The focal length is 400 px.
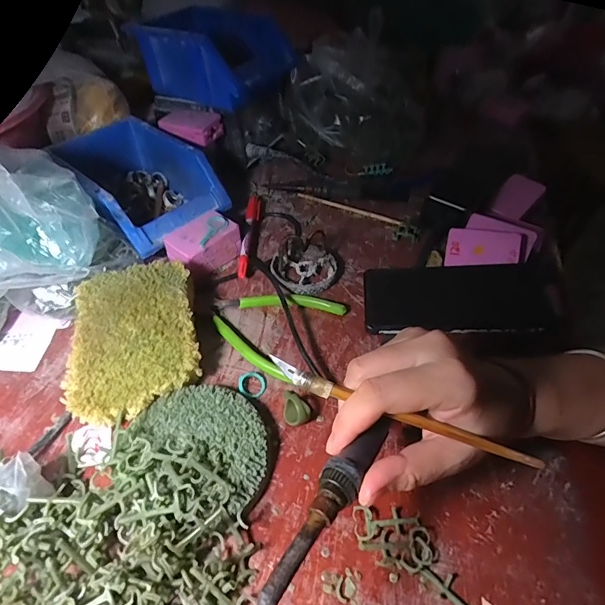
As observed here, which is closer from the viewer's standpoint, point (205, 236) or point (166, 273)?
point (166, 273)

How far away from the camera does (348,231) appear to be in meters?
0.486

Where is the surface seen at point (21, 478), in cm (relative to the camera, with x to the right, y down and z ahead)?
(-16.8, 10.6, 24.2)

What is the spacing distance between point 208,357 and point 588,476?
0.311 metres

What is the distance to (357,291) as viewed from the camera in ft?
1.364

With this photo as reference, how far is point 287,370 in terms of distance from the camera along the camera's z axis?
0.238m

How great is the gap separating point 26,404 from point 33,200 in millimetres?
166

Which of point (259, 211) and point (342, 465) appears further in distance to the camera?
point (259, 211)

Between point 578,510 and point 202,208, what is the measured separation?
424mm

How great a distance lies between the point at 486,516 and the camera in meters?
0.273

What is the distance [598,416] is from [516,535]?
99mm

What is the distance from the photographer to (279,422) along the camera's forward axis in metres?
0.317

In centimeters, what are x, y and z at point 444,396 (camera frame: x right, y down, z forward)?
(7.4, 4.9, 21.0)

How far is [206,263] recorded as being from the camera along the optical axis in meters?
0.414

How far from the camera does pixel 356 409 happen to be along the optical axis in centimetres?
21.6

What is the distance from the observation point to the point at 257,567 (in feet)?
0.828

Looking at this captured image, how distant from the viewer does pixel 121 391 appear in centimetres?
30.1

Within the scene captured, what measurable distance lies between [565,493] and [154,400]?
0.305 meters

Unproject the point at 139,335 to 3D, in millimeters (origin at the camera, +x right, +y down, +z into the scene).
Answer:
(-129, 26, 318)

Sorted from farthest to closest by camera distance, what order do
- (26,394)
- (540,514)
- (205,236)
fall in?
1. (205,236)
2. (26,394)
3. (540,514)

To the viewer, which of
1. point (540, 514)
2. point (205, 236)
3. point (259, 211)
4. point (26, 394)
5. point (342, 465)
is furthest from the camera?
point (259, 211)

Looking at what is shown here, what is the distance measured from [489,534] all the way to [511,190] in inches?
17.06

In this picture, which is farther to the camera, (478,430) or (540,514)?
(540,514)
